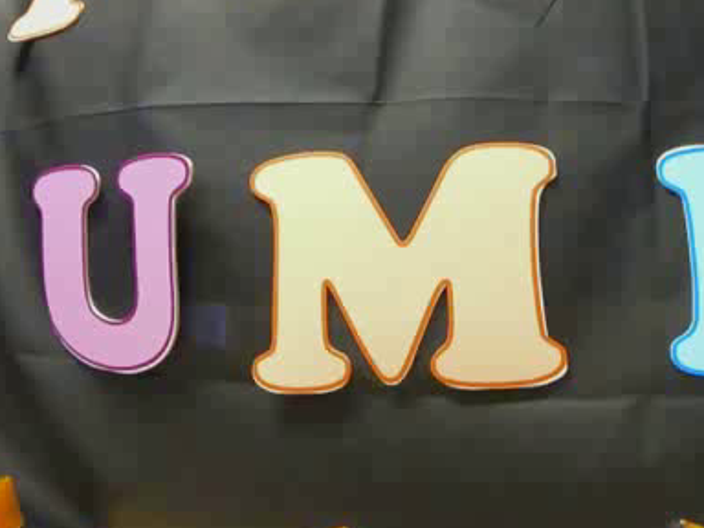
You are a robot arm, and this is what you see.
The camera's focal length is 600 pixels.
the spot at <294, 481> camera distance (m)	0.704
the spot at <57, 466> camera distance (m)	0.795
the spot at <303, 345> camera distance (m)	0.700
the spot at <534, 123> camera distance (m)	0.653
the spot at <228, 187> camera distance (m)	0.731
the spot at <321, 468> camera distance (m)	0.693
